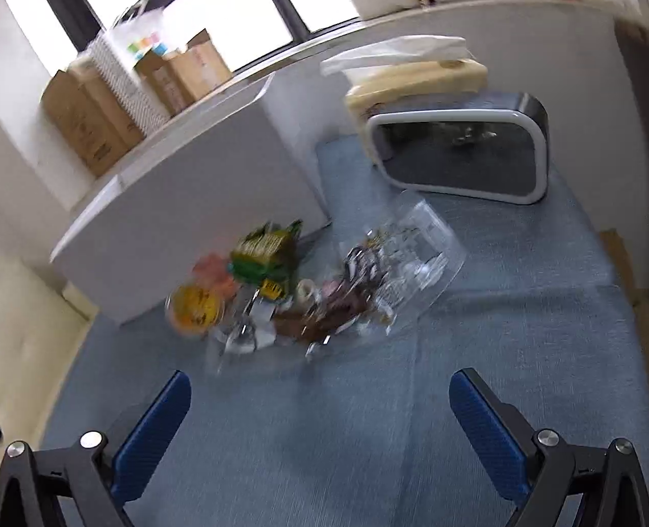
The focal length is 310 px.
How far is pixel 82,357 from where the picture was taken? 31cm
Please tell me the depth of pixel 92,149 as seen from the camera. 75cm
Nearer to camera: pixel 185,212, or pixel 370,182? Pixel 185,212
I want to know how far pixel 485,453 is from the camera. 7cm
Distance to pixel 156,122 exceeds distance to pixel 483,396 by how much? 69cm
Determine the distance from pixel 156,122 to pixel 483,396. 100cm
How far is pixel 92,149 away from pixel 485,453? 113cm
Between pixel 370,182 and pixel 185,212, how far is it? 17cm
